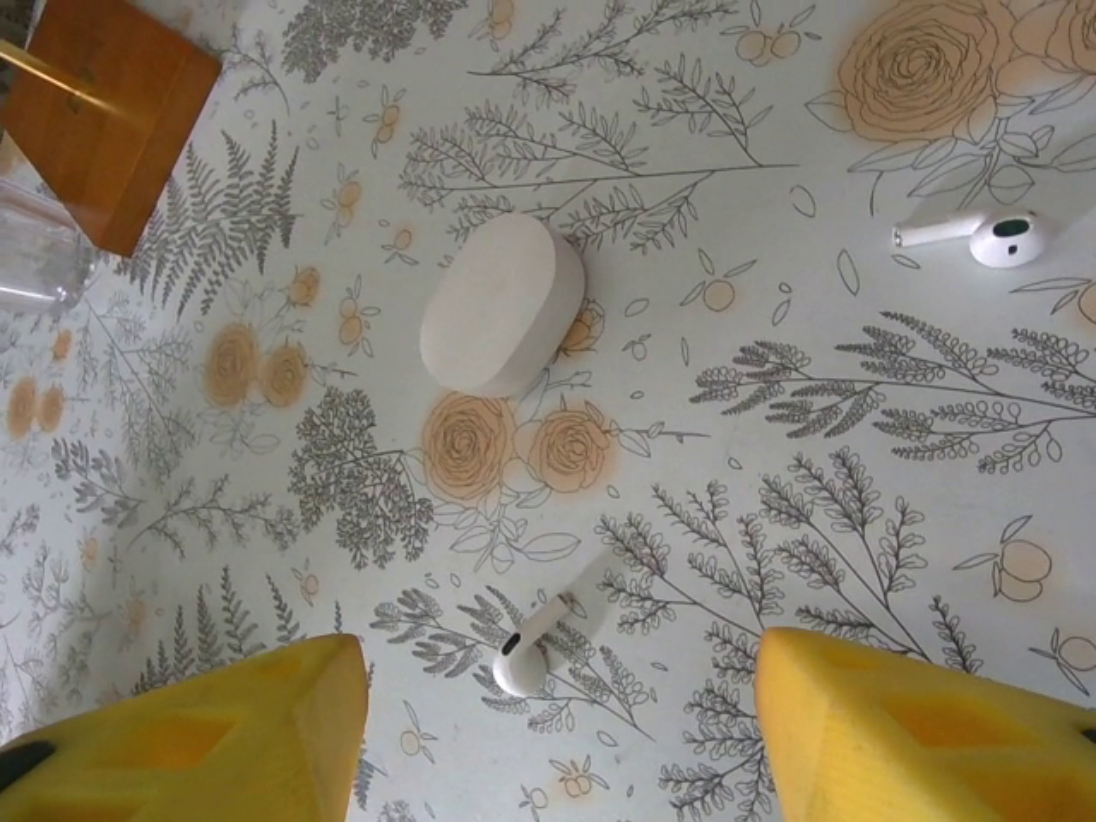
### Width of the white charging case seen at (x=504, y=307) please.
About 0.043 m across.

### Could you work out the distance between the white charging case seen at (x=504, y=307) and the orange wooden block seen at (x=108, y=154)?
It comes to 0.312 m.

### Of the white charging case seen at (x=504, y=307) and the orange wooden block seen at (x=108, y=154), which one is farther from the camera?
The more distant is the orange wooden block.

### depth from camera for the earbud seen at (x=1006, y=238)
Looks like 0.146 m.

